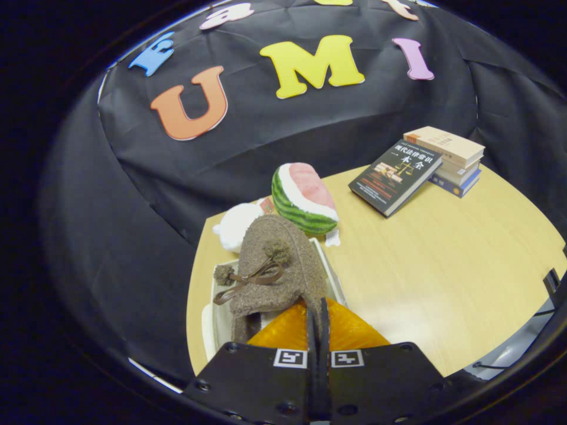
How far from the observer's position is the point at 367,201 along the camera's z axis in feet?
1.727

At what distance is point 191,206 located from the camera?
83.7cm

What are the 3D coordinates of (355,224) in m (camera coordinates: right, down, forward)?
(0.192, 0.035, 0.482)

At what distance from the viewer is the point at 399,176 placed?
1.464 feet

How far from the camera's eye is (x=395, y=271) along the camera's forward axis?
1.094ft

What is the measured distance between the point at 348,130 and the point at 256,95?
0.395 meters

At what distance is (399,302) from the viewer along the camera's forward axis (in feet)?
0.913

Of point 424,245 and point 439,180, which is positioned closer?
point 424,245

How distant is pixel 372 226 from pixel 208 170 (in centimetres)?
66.0

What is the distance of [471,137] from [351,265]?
1.153 meters

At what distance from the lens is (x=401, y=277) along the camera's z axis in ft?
1.036

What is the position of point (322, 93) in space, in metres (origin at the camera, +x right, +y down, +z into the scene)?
(0.114, -0.508, 0.562)

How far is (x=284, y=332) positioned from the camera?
0.090 metres

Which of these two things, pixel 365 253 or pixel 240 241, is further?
pixel 240 241

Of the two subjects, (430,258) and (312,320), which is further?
(430,258)

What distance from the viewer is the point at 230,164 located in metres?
0.728

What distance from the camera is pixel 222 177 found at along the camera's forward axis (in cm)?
75.9

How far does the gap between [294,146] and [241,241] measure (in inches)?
18.25

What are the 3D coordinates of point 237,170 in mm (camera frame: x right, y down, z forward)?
(-195, -191, 747)

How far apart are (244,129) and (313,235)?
1.664 ft

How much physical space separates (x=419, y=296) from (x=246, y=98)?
0.837 meters

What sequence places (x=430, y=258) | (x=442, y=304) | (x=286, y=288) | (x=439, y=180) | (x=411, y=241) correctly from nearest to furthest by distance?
(x=286, y=288), (x=442, y=304), (x=430, y=258), (x=411, y=241), (x=439, y=180)

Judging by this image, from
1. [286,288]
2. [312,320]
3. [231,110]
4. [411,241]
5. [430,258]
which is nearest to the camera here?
[312,320]
